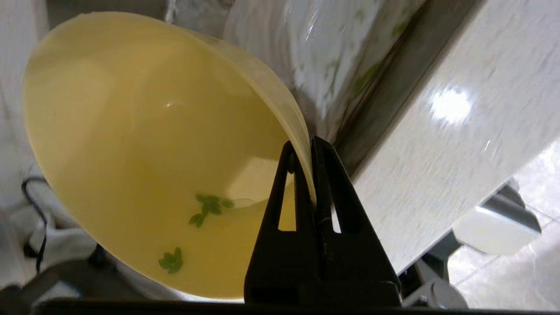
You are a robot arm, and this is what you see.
* **the pale-yellow bowl located at 131,144 range from camera:** 19 cm.
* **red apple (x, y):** Red apple not found.
* **d(pixel 134,123, pixel 106,198):** 5 cm.
